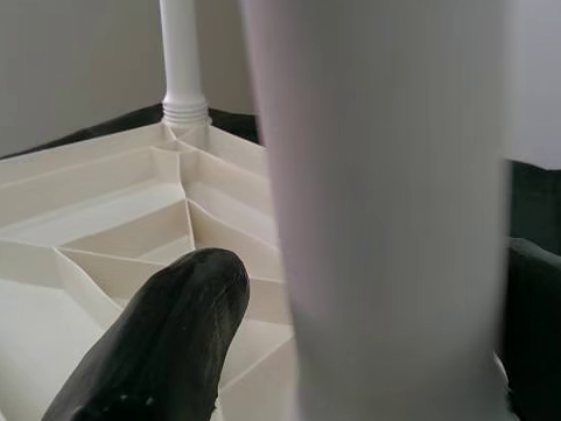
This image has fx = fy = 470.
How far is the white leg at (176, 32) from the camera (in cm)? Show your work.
Real size ≈ 3.3 cm
Endpoints: (162, 33), (195, 32)
Apparent size = √((195 − 162)² + (33 − 32)²) = 33 px
Depth = focal length × real size / apparent size = 470 × 3.3 / 33 = 47.0 cm
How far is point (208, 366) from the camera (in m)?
0.072
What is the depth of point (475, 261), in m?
0.070
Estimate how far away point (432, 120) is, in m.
0.060
